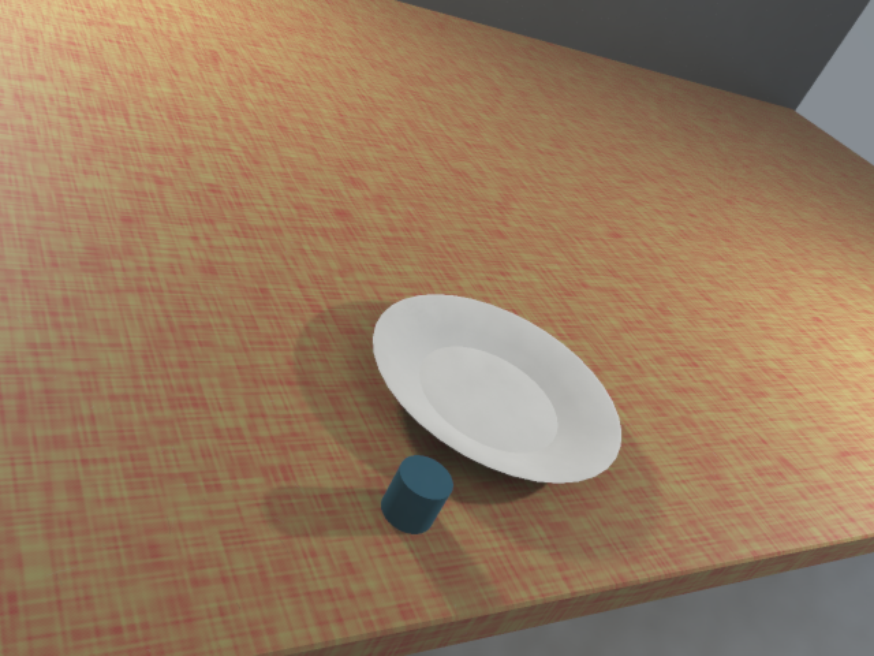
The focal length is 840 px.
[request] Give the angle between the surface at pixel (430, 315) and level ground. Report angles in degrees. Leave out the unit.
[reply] 26
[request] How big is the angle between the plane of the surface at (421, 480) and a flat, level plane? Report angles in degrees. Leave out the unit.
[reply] 0
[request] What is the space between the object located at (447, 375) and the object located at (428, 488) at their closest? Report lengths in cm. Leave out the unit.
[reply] 2.9
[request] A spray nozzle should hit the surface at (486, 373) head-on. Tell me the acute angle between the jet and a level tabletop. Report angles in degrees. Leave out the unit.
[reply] 90
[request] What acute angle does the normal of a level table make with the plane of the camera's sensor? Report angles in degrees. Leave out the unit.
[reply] 32
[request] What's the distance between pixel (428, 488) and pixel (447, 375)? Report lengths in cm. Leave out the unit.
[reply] 15.0
